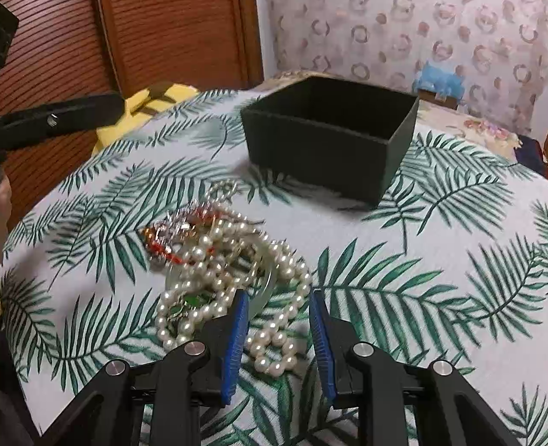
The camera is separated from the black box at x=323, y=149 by 0.188 meters.
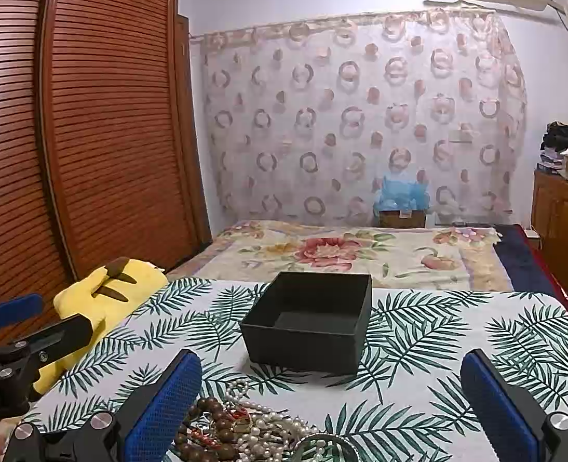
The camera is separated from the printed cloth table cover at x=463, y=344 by 0.313 meters.
